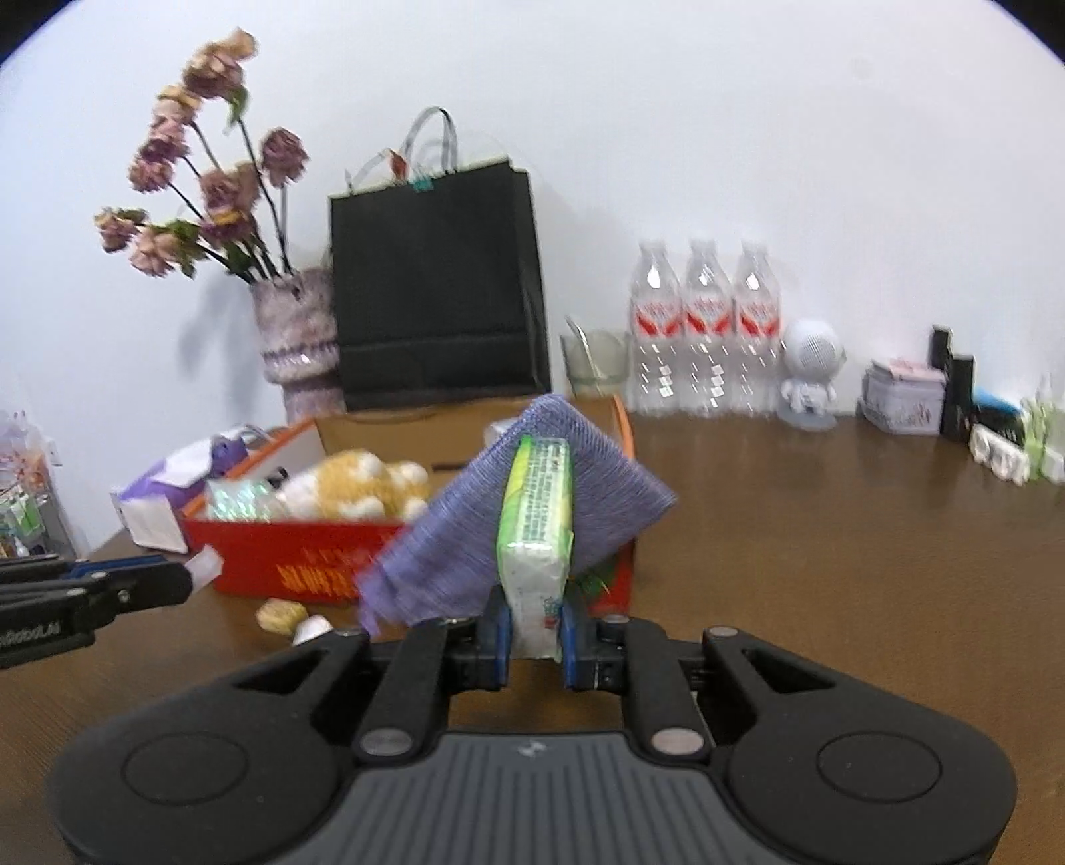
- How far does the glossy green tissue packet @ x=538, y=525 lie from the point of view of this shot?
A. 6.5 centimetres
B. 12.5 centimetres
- B.
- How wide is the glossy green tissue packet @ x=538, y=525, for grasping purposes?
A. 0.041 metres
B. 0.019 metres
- B.
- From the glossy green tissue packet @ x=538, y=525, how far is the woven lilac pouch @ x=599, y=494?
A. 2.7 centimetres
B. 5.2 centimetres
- B.
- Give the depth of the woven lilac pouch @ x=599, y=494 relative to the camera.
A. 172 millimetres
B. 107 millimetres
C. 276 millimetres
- A.
